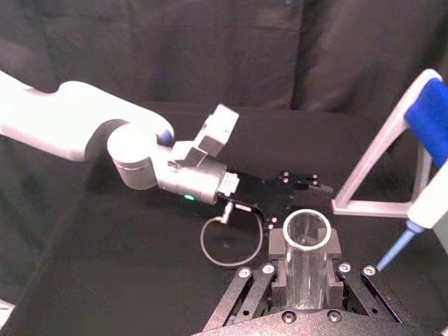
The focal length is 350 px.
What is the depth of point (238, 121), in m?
0.828
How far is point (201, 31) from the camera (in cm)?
77.7
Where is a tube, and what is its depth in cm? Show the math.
Location: (307, 231)
Edge pixels: (286, 259), (326, 259)
Size in the image = 326 - 286 = 40 px
Real size ~ 1.9 cm
Distance = focal length * real size / size in the image = 350 * 1.9 / 40 = 16.6 cm
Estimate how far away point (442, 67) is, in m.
0.831
